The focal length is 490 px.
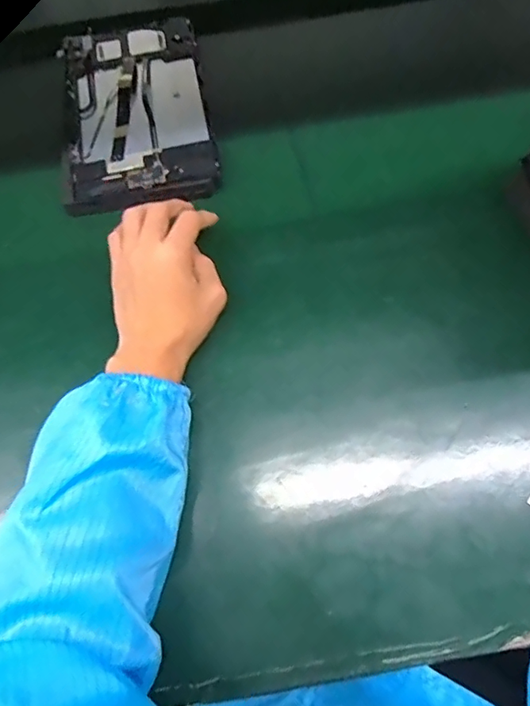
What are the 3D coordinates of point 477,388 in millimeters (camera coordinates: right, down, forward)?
(184, 31, 422)

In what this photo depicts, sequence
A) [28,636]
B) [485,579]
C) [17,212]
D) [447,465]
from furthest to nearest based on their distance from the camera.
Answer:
[17,212]
[447,465]
[485,579]
[28,636]

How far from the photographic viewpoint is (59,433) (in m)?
0.34

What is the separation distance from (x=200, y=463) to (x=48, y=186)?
0.32 metres

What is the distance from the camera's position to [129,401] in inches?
14.10

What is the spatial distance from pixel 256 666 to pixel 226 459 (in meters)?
0.15

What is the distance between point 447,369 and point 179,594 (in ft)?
0.95

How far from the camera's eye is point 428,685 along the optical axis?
343 millimetres

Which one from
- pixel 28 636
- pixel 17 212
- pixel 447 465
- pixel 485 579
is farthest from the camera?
pixel 17 212

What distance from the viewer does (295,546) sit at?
37.8 cm

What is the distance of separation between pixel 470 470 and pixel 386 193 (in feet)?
0.89

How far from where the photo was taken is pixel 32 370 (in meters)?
0.45

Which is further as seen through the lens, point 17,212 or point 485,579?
point 17,212

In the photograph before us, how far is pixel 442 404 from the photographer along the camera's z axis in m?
0.42

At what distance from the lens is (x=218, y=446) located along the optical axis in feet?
1.34

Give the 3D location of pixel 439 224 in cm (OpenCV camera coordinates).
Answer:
(16.9, -12.5, 47.2)

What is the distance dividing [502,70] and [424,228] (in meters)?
0.45

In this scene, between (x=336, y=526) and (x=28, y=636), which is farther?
(x=336, y=526)

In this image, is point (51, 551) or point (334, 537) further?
point (334, 537)

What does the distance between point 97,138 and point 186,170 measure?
0.10 metres

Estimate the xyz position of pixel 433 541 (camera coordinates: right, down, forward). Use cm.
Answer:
(12.8, 14.4, 37.0)

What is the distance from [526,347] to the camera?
432 millimetres

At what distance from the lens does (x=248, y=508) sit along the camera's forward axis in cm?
39.0
